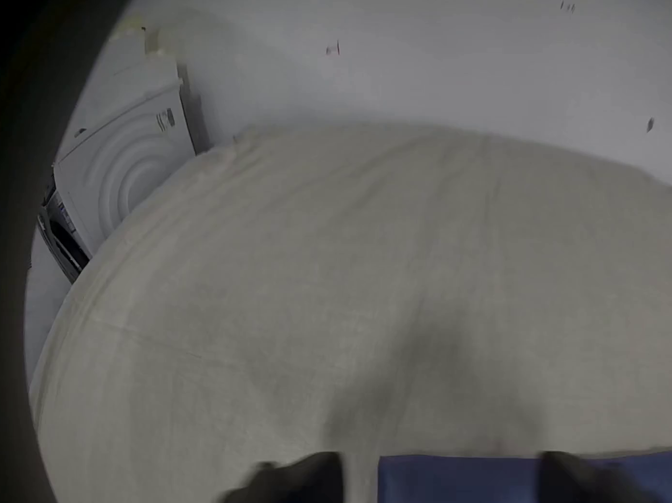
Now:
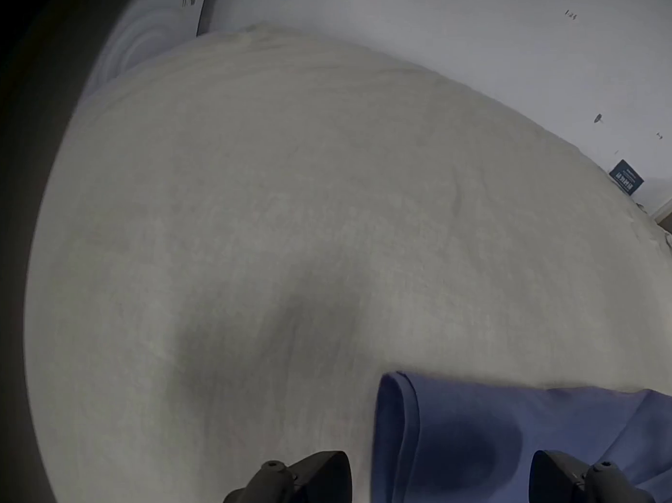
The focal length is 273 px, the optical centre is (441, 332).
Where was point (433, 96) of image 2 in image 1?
[435, 187]
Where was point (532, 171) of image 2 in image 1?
[601, 285]
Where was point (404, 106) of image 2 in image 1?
[379, 246]
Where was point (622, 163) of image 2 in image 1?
out of view
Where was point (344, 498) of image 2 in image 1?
on the gripper
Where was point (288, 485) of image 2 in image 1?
on the gripper
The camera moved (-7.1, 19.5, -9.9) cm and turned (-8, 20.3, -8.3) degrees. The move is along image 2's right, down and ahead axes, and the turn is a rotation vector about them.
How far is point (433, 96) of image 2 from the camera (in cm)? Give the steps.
In image 1: (435, 187)
Lens distortion: too large to triangulate
Depth ≈ 38.2 cm
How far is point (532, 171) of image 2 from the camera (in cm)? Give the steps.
In image 1: (601, 285)
Lens distortion: too large to triangulate
Depth ≈ 37.9 cm
